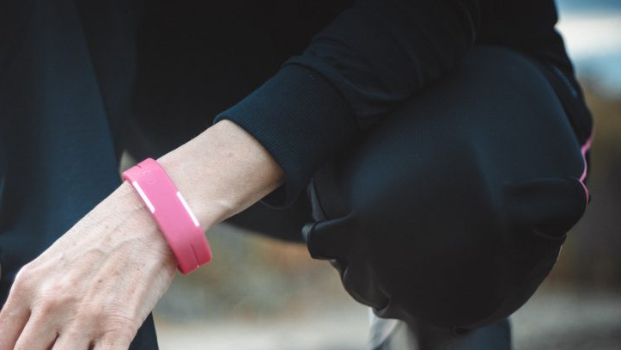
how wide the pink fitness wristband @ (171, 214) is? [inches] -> Maybe 0.7 inches.
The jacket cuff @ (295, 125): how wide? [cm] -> roughly 7.5 centimetres
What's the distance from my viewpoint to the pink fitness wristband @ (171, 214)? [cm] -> Approximately 58.7 centimetres.
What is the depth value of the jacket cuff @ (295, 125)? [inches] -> The camera is 24.1 inches from the jacket cuff @ (295, 125).
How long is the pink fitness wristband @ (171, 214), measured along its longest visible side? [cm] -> Somewhere around 6.1 centimetres.
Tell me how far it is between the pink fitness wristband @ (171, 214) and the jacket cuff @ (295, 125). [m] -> 0.086 metres
